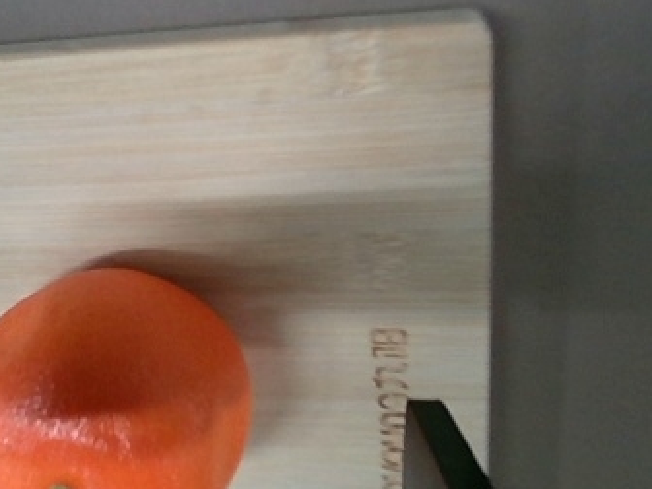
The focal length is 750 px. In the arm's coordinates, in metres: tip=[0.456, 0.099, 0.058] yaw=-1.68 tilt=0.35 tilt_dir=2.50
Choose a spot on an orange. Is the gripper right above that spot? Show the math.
Orange: at (109, 416)
Where the gripper would land: (197, 398)
Error right in the picture ≈ -0.017 m
Error up in the picture ≈ 0.002 m
Picture right, in the arm's axes = (cos(yaw), sin(yaw)) = (cos(-1.68), sin(-1.68)) = (-0.109, -0.994)
Picture up, in the arm's axes = (-sin(yaw), cos(yaw)) = (0.994, -0.109)
Move = error right × picture right + error up × picture up = -0.017 × (-0.109, -0.994) + 0.002 × (0.994, -0.109) = (0.004, 0.017) m
Goal = tip + move = (0.456, 0.099) + (0.004, 0.017) = (0.460, 0.116) m
Distance to move = √(0.004² + 0.017²) = 0.017 m
Lined up (within 0.02 m)? 0.017 < 0.02, so yes
